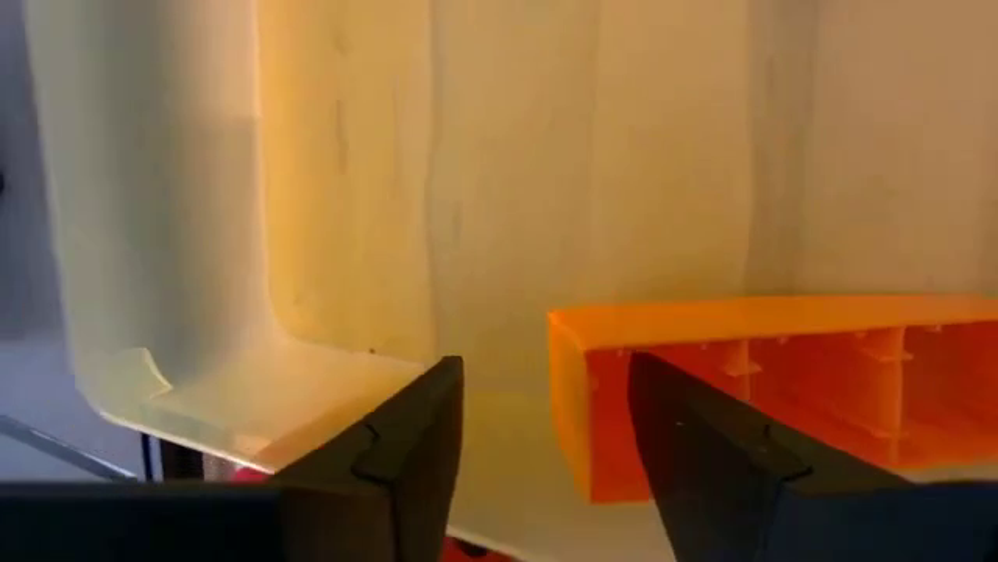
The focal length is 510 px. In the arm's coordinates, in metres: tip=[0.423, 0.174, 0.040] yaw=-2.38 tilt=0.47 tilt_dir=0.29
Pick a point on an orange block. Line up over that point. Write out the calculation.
Orange block: at (780, 389)
Where the gripper would land: (554, 370)
Offset right in the picture ≈ 0.045 m
Offset up in the picture ≈ -0.002 m
Picture right, in the arm's axes = (cos(yaw), sin(yaw)) = (cos(-2.38), sin(-2.38)) = (-0.724, -0.690)
Picture up, in the arm's axes = (-sin(yaw), cos(yaw)) = (0.690, -0.724)
Move = offset right * picture right + offset up * picture up = 0.045 * (-0.724, -0.690) + (-0.002) * (0.690, -0.724) = (-0.034, -0.030) m
New position = tip + move = (0.423, 0.174) + (-0.034, -0.030) = (0.389, 0.144) m
Distance to move = sqrt((-0.034)^2 + (-0.030)^2) = 0.045 m
Lined up before the move (within 0.02 m)? 0.045 >= 0.02, so no
